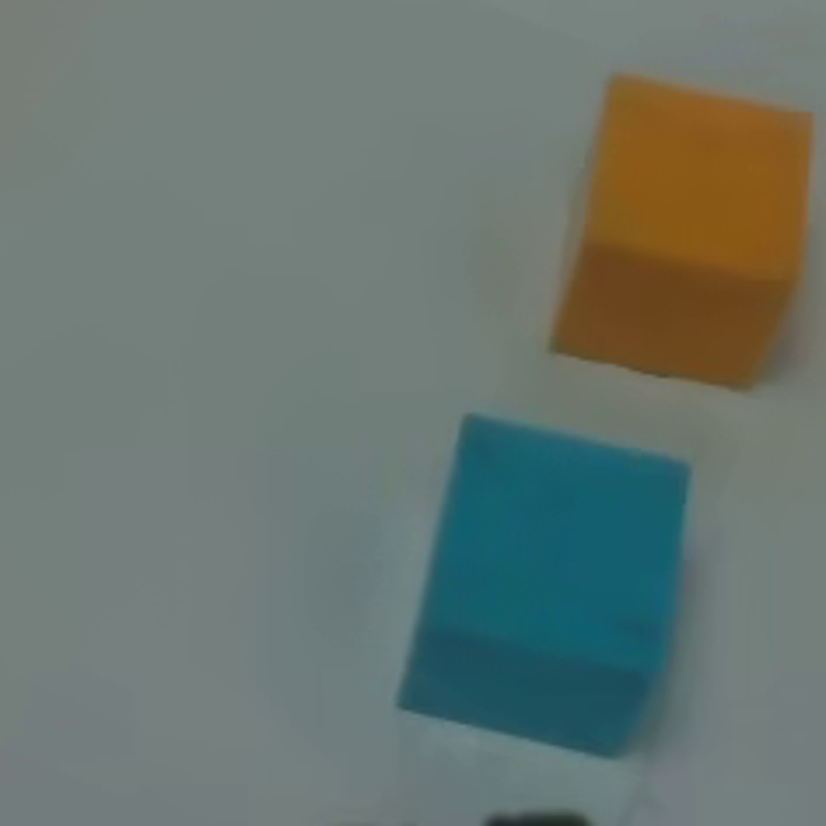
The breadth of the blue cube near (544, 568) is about 4 cm.
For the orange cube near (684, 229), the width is 4 cm.
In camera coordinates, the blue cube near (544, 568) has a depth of 35 cm.
